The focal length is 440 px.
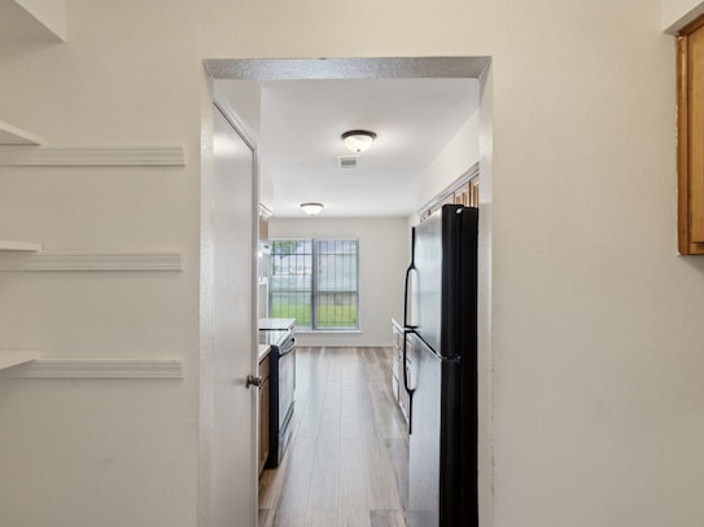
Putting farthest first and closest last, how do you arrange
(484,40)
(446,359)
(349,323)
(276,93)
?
1. (349,323)
2. (276,93)
3. (446,359)
4. (484,40)

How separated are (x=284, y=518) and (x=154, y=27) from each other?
2.51 meters

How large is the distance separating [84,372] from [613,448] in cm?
146

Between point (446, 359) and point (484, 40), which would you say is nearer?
point (484, 40)

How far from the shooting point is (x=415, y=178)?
4.82 metres

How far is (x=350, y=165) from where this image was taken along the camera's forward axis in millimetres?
4006

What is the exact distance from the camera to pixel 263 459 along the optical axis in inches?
120

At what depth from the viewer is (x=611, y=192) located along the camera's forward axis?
1.21 metres

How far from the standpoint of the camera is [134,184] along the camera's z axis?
1222mm

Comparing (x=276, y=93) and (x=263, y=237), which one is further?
(x=263, y=237)

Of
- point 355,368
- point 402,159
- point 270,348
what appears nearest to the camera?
point 270,348

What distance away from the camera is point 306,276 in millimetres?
8246

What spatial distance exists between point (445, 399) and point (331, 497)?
1.60 metres

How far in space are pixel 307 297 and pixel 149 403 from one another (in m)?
7.06

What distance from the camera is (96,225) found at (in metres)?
1.22

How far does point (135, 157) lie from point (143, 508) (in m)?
0.97

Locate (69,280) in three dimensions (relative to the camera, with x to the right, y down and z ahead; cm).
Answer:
(-79, 5, 122)

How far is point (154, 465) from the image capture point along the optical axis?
1.21 metres

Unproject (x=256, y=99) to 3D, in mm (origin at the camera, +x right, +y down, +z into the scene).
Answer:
(-458, -784, 2102)

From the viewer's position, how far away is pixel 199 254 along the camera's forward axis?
47.9 inches

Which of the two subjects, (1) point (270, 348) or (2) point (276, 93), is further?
(1) point (270, 348)

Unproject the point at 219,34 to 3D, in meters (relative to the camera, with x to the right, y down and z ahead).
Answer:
(-0.37, -0.64, 1.22)

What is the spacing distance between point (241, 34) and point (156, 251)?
2.12ft
